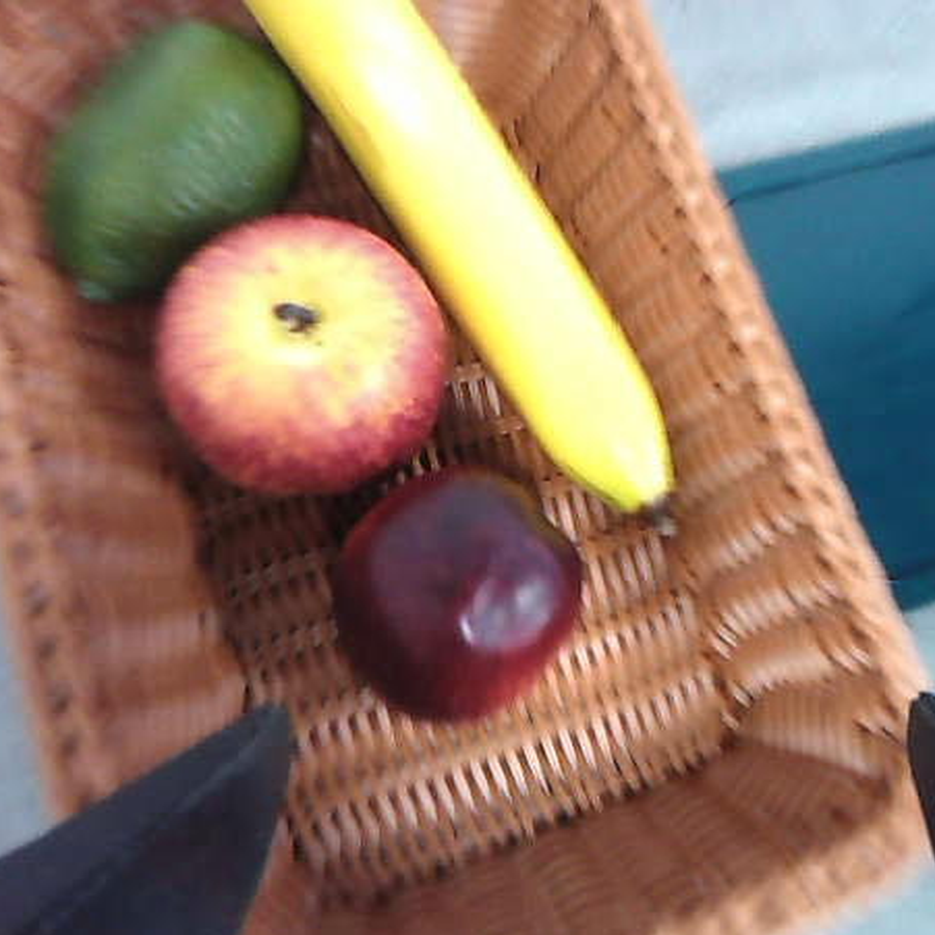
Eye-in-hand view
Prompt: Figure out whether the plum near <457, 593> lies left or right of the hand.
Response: Left

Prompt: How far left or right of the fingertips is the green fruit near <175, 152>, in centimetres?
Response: 11.1 cm to the left

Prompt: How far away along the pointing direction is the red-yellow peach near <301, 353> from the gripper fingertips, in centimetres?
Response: 11.3 cm

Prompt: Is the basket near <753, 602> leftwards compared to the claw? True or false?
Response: False

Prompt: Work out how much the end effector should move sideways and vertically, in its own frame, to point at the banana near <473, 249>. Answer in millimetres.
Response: 36 mm to the left, 45 mm up

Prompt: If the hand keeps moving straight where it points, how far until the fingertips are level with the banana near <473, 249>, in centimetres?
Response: 15.9 cm

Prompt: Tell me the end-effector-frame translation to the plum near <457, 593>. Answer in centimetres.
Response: 3.5 cm to the left, 2.8 cm down, 9.5 cm forward

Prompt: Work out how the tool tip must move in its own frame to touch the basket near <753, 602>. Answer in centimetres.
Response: 4.2 cm to the right, 4.9 cm down, 13.3 cm forward

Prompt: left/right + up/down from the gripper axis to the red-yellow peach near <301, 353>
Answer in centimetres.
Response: 7.1 cm to the left, 2.6 cm up

